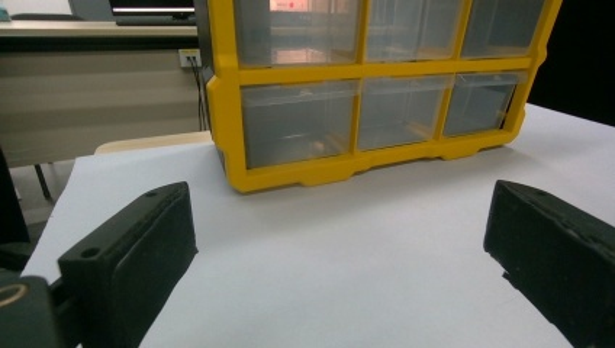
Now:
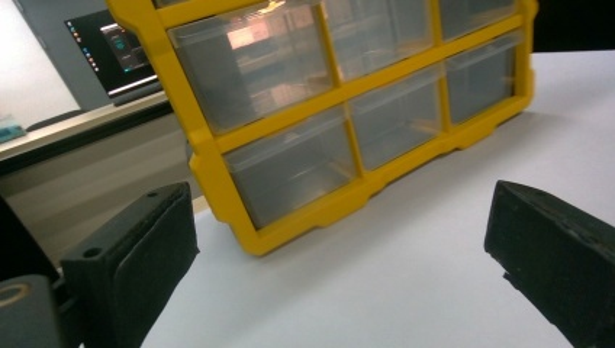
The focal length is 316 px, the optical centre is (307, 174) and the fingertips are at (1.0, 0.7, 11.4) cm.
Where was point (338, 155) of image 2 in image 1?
[335, 130]
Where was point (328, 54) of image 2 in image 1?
[360, 35]
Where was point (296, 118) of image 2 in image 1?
[315, 77]
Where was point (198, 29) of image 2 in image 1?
out of view
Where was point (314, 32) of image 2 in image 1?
[353, 18]
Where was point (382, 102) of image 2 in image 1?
[392, 91]
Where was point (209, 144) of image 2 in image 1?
[233, 71]
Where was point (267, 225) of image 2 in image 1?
[257, 167]
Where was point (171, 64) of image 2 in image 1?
out of view
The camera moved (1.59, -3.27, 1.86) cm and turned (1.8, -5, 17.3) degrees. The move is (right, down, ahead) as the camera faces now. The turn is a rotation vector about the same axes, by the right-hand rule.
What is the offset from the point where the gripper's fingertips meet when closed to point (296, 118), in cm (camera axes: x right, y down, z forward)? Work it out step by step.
Same point in image 1: (315, 77)
Lens distortion: small
With the camera's turn undone = (315, 77) rotated by (-1.8, 5, -17.3) degrees = (314, 85)
Shift in y = 85 - 118 = -33 px
Pixels from centre = 85 - 174 = -89 px
Depth = (focal length * move down - pixels from centre * move ahead) / shift = (316 * (-3.27) - (-89) * 1.86) / (-33) = (-1033.32 - (-165.54)) / (-33) = -867.78 / (-33) = 26.3 cm
Right of the camera = (x - centre x) * depth / focal length = (296 - 307) * 26.3 / 316 = -0.9 cm
Down from the camera = (y - centre y) * depth / focal length = (118 - 174) * 26.3 / 316 = -4.7 cm
From the fingertips = (right, down, depth) - fingertips = (-0.9, -4.7, 26.3) - (1.0, 0.7, 11.4) = (-1.9, -5.4, 14.9) cm
Is that point where the fingertips would close? no
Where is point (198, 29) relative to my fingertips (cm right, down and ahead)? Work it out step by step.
Same point in image 1: out of view, so can't triangulate
Estimated depth ≈ 21.3 cm
Right of the camera ≈ -7.5 cm
Down from the camera ≈ -9.8 cm
From the fingertips = (right, down, depth) - fingertips = (-7.5, -9.8, 21.3) - (1.0, 0.7, 11.4) = (-8.5, -10.5, 9.9) cm
Is that point where the fingertips would close? no
